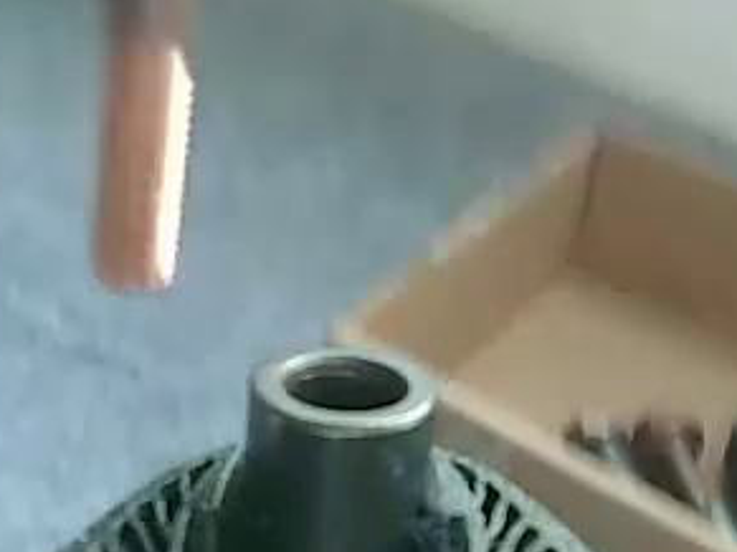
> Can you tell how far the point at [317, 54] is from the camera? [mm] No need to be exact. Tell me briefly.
Approximately 529 mm.
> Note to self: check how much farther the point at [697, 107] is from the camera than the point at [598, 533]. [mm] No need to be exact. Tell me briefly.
My estimate is 260 mm.
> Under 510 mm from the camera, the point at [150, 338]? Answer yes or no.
yes
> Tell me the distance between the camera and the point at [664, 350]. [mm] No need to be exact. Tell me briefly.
I'd estimate 364 mm.
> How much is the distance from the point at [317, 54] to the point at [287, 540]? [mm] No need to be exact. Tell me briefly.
The distance is about 440 mm.
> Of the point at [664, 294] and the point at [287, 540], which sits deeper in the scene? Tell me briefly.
Looks like the point at [664, 294].
